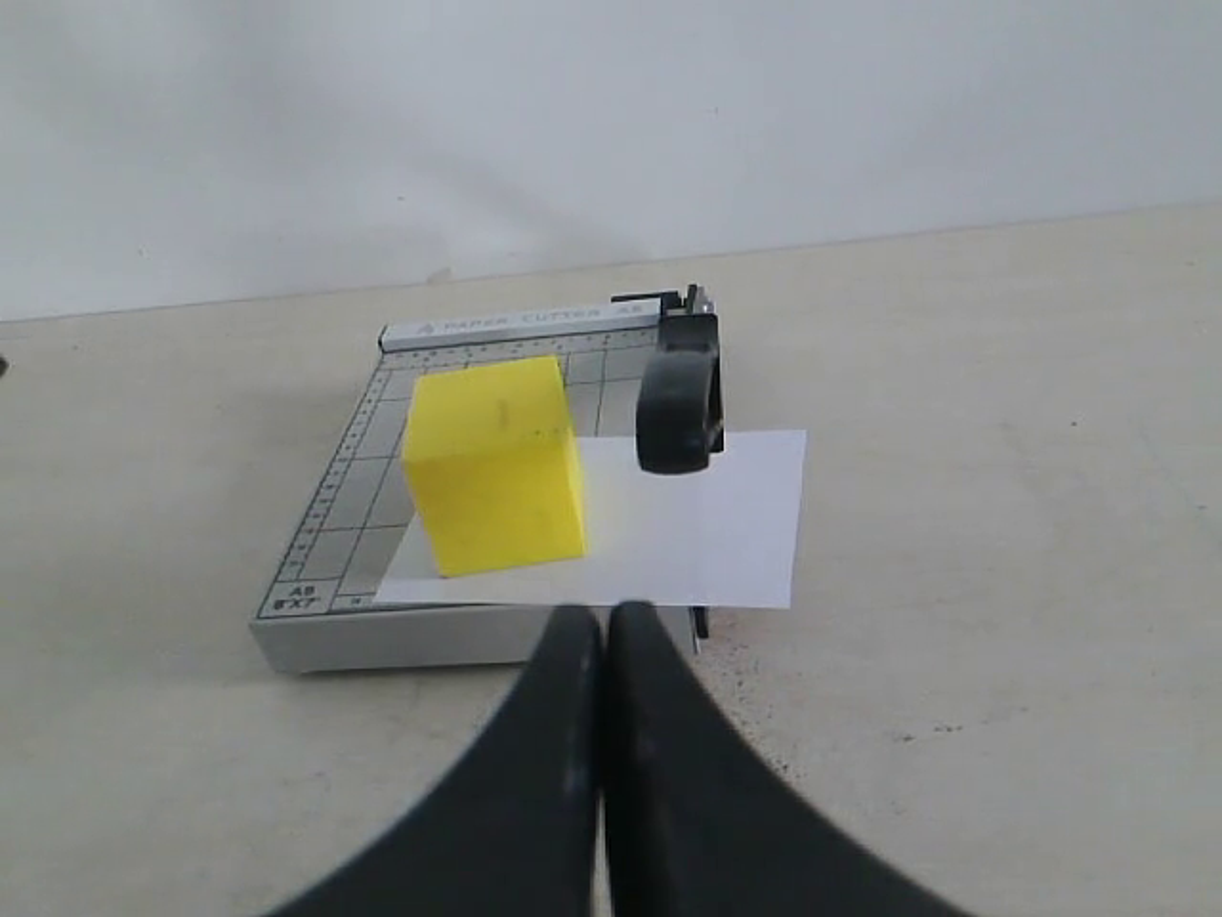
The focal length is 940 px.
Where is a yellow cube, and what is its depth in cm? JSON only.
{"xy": [489, 444], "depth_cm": 34.6}
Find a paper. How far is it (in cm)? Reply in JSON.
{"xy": [707, 535], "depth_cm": 37.6}
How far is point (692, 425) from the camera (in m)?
0.227
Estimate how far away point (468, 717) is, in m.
0.369
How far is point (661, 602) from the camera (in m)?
0.351
